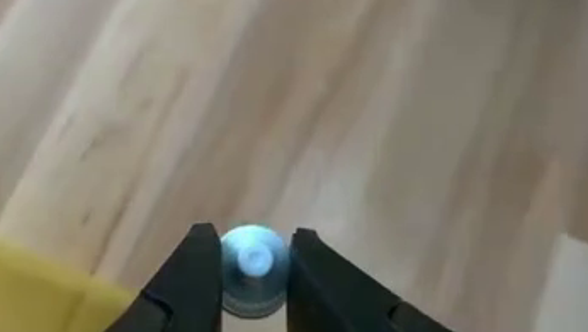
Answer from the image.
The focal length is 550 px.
[request] depth of point 155,80
Write numbers in words.
[reply] Twenty-four centimetres
[request] depth of point 165,45
Write numbers in words.
[reply] Twenty-four centimetres
[request] depth of point 220,183
Write numbers in words.
[reply] Twenty-four centimetres
[request] depth of point 583,291
Write numbers in words.
[reply] Twenty-five centimetres
[request] depth of point 362,99
Write numbers in words.
[reply] Twenty-six centimetres
